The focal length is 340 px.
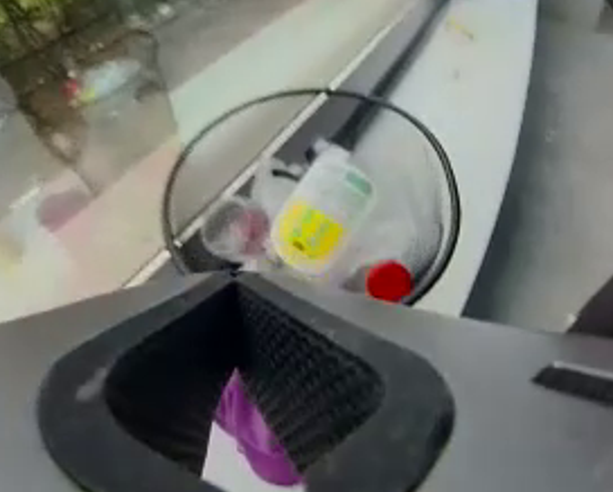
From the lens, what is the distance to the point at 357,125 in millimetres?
600

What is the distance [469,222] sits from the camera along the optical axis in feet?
1.725

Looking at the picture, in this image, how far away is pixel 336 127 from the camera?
1.867 ft

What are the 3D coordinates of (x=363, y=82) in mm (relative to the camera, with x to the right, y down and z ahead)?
(122, -304, 612)

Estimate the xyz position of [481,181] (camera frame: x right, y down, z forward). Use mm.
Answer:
(291, -90, 557)

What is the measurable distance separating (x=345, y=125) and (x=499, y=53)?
490 mm

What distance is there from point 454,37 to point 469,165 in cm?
42.8

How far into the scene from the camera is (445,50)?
72.7cm

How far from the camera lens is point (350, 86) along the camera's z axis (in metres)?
0.604

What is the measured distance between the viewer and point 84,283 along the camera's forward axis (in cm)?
43.3

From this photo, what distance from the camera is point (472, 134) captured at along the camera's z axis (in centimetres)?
60.7

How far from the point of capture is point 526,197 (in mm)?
988

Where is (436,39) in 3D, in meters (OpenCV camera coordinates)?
(0.352, -0.483, 0.747)

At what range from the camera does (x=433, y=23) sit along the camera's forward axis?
0.776 m
